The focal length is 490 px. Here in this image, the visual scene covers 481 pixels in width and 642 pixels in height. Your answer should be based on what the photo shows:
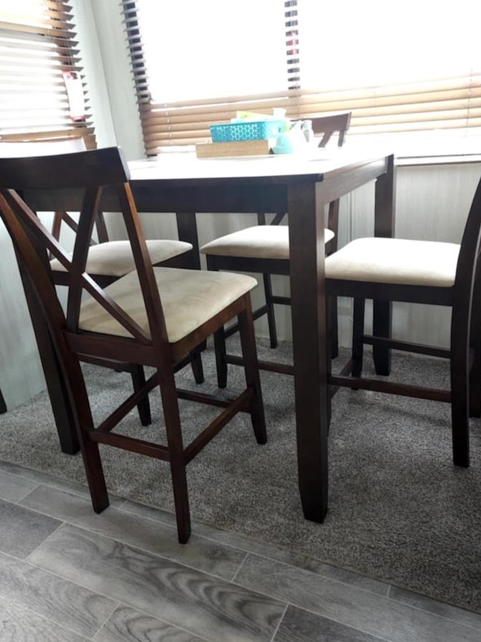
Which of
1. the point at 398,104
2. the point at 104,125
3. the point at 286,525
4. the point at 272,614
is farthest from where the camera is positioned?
the point at 104,125

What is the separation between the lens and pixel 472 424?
1646 mm

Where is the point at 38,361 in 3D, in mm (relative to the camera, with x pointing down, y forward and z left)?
(176, 2126, 868)

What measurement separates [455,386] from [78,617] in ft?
3.56

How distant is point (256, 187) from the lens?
109 centimetres

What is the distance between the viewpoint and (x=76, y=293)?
3.76ft

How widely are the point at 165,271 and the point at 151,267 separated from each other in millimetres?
421

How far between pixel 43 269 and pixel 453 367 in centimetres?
109

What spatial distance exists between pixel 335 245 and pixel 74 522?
4.49 feet

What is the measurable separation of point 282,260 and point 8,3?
4.86ft

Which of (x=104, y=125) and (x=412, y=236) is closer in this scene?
(x=412, y=236)

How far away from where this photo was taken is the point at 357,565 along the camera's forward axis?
1147 mm

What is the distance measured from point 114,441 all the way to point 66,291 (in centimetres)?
117

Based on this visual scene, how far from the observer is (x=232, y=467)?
1528 millimetres

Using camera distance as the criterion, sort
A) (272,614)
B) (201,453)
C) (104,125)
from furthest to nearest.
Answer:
(104,125)
(201,453)
(272,614)

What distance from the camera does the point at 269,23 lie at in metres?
2.06

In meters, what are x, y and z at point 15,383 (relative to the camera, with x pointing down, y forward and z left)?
(0.26, 2.02, 0.92)

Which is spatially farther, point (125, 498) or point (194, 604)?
point (125, 498)

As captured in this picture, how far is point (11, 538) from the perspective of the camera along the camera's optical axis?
1.32 m

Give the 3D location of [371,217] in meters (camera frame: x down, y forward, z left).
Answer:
(-0.44, 2.08, -0.56)

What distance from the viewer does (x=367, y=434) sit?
164 cm

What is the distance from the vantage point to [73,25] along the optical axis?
224 cm

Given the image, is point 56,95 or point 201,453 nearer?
point 201,453
